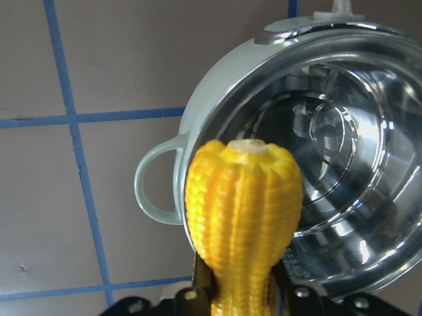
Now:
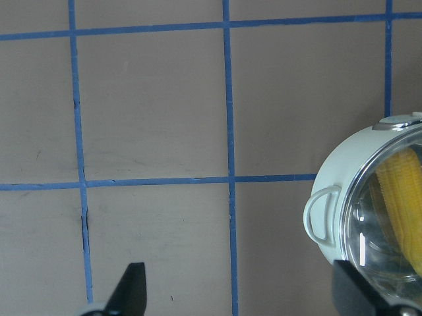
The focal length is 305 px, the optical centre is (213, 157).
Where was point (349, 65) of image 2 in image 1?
out of view
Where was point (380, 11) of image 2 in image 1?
out of view
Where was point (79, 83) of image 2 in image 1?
out of view
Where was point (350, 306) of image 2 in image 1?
on the gripper
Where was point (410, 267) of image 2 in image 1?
hidden
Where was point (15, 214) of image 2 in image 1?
out of view
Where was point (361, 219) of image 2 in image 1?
hidden
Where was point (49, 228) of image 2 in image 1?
out of view
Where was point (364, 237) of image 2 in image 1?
hidden
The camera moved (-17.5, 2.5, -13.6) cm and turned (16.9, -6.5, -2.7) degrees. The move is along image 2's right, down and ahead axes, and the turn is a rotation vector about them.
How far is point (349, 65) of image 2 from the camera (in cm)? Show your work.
Match in image 1: out of view, so can't triangulate
Depth ~ 46.1 cm
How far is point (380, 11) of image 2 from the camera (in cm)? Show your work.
Match in image 1: out of view, so can't triangulate
Depth ~ 45.4 cm
